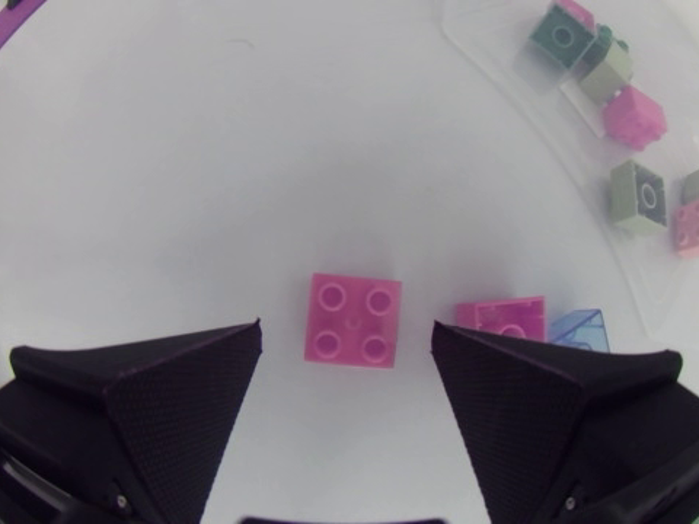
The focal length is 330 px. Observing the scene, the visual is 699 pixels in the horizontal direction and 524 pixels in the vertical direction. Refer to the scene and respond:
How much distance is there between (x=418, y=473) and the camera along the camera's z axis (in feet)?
0.400

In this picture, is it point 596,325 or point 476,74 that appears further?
point 476,74

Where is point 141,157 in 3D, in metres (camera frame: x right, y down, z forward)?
(-0.105, -0.051, 0.137)

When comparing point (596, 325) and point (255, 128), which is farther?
point (255, 128)

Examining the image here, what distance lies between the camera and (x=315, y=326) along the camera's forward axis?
111 mm

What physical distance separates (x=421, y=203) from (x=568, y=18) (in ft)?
0.478

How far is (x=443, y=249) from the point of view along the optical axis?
134 millimetres

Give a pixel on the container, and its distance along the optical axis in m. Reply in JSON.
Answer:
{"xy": [511, 90], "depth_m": 0.146}

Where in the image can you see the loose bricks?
[637,194]

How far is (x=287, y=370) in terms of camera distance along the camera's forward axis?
127mm

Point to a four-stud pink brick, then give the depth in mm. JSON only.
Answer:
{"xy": [354, 320], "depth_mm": 111}

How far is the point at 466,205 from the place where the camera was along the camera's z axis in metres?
0.137

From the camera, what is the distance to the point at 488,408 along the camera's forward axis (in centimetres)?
7.3

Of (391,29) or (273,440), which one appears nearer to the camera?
(273,440)

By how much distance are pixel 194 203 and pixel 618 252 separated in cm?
21.5

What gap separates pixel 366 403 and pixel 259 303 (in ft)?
0.194

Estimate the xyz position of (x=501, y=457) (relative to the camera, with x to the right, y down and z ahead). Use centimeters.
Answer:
(3.6, 4.8, 6.3)

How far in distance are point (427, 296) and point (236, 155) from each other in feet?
0.339

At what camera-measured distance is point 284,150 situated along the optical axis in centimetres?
13.9

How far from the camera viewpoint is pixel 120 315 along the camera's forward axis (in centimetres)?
12.8
